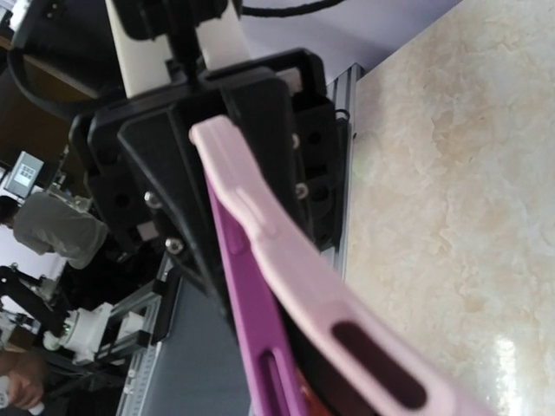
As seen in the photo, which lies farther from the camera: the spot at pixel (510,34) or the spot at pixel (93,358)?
the spot at pixel (93,358)
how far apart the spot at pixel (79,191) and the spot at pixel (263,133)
377.0 centimeters
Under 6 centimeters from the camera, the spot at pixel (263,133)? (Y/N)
N
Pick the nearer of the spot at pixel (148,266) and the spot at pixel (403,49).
the spot at pixel (403,49)
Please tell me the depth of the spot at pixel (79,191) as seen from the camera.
353.1 centimeters
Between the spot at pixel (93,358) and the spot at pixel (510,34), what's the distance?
103.4 centimeters
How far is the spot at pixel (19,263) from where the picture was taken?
296.0 centimeters
